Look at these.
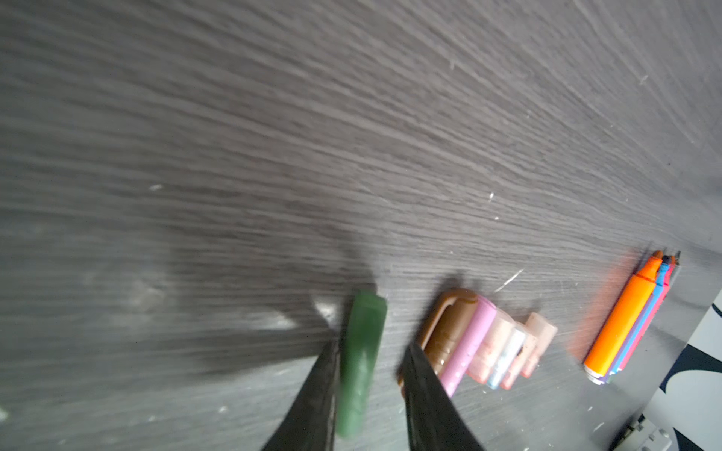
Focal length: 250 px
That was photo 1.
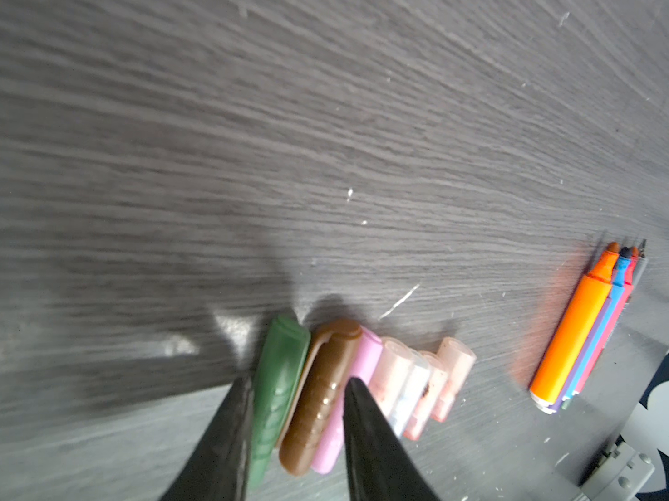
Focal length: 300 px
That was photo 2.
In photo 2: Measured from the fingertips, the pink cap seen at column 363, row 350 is 3cm away.
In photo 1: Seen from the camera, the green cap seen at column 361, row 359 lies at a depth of 10cm.
